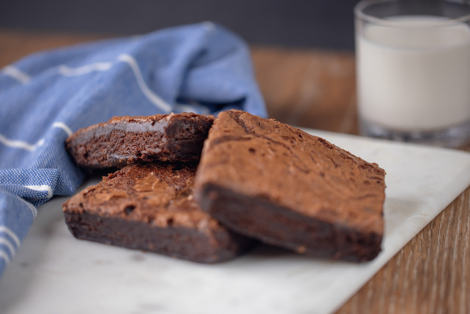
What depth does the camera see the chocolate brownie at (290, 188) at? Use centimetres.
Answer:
26 centimetres
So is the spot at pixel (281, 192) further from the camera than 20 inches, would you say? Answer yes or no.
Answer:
No
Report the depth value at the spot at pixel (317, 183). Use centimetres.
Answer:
27 centimetres
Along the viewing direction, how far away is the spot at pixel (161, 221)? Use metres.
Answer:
0.28 metres
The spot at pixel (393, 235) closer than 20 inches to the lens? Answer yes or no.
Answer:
Yes
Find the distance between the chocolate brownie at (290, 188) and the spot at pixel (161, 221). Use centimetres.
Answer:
5 centimetres
